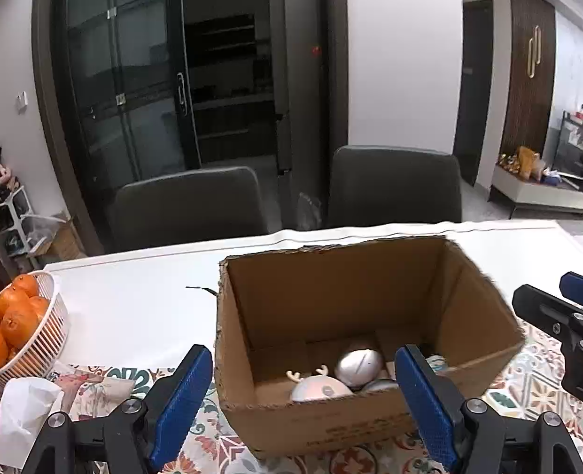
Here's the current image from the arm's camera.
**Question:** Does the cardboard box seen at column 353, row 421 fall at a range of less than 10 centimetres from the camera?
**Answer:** No.

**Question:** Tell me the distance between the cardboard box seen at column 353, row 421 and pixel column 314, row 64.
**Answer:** Approximately 148.4 centimetres.

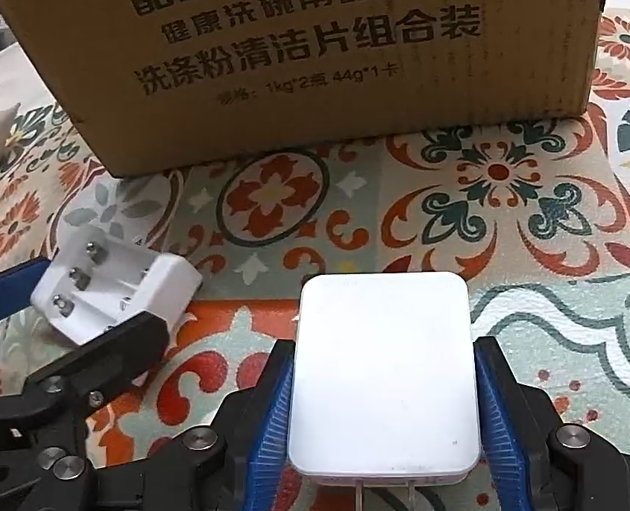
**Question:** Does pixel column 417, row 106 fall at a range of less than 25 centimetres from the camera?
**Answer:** Yes.

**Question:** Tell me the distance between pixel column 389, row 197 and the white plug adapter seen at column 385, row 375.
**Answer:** Approximately 8.2 centimetres.

